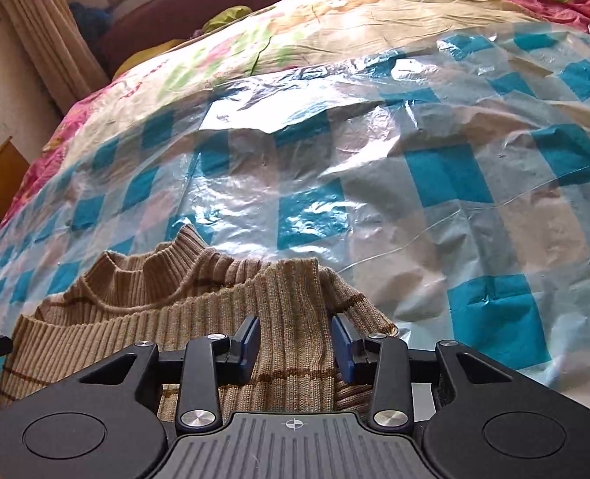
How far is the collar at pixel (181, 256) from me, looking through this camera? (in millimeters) 236 mm.
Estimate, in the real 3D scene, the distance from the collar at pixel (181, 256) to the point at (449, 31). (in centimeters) 44.0 cm.
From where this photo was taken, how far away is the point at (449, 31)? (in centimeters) 35.3 cm.
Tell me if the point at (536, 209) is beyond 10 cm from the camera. Yep.
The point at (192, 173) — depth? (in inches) 13.3 in.
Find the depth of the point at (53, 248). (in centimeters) 38.3 cm.
